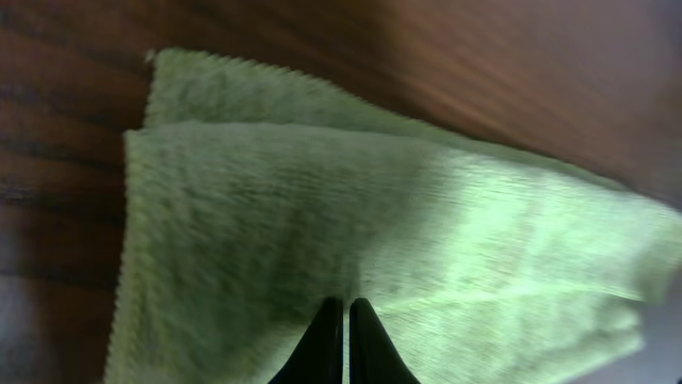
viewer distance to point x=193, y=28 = 3 inches.
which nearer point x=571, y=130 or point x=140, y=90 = Point x=140, y=90.
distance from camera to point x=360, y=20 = 4 inches.
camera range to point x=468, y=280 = 5 inches.
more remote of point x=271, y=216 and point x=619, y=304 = Point x=619, y=304.
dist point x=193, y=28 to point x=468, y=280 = 5 inches.
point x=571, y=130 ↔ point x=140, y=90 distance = 8 inches.
